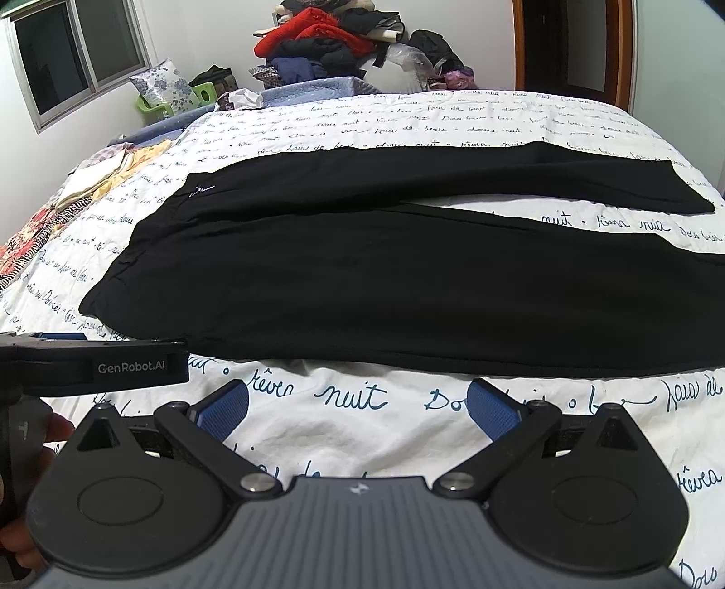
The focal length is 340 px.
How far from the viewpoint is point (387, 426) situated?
0.618 feet

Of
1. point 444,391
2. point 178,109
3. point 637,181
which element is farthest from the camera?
point 178,109

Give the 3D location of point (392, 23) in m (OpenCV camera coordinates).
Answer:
(0.211, -1.886, 1.653)

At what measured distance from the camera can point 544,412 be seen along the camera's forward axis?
81mm

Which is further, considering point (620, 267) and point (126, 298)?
point (126, 298)

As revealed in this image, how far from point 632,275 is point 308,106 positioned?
80.6 cm

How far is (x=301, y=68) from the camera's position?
157.1cm

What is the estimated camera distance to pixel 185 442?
0.066 meters

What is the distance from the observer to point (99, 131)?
1675mm

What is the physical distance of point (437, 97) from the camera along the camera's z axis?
65.7 centimetres

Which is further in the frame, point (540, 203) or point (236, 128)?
point (236, 128)

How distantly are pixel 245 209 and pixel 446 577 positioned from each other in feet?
1.366

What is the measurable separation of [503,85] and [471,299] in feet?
8.389

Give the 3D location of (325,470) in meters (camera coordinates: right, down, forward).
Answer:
(-0.020, 0.094, 0.176)

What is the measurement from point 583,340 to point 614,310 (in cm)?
4.6

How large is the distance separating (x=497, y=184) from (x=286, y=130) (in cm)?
47.7

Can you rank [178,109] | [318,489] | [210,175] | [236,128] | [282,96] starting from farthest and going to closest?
1. [178,109]
2. [282,96]
3. [236,128]
4. [210,175]
5. [318,489]

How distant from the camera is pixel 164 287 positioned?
0.323 meters

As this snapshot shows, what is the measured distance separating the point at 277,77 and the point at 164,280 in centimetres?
185.3

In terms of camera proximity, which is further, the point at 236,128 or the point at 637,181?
the point at 236,128

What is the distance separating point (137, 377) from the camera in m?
0.136

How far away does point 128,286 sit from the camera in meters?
0.337

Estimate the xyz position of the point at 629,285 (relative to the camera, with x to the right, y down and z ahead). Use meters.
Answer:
(0.229, -0.018, 0.221)
